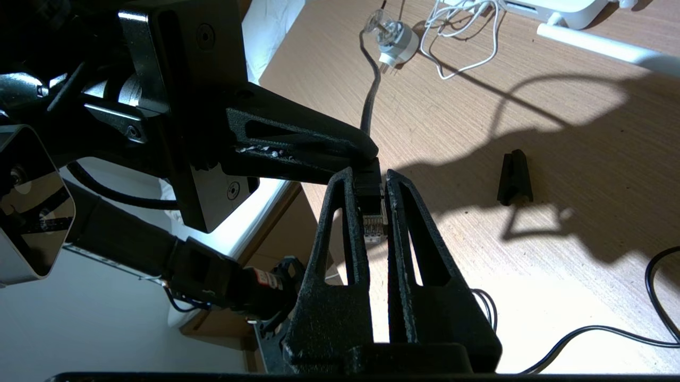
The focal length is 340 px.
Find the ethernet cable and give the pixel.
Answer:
(368, 187)

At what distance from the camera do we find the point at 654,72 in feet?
1.015

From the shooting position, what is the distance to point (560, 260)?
0.318 m

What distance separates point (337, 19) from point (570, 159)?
66.7 centimetres

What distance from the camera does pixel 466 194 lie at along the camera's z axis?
415 mm

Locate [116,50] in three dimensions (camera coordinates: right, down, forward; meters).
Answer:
(-0.115, -0.073, 0.176)

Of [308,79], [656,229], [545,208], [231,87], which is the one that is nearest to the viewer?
[231,87]

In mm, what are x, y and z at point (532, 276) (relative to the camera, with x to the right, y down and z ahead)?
(186, 82, 332)

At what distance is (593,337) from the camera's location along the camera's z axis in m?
0.282

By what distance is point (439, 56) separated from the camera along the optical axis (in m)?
0.522

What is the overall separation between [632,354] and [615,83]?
9.58 inches

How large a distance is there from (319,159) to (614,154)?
1.002 feet

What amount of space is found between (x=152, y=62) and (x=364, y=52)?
603 millimetres

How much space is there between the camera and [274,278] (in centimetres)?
61.7

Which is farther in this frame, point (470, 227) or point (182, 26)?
point (470, 227)

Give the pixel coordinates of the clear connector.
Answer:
(372, 225)

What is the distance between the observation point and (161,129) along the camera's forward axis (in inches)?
6.21

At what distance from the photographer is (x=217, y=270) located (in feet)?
1.702

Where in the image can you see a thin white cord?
(462,32)

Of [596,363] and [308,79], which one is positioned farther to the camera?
[308,79]
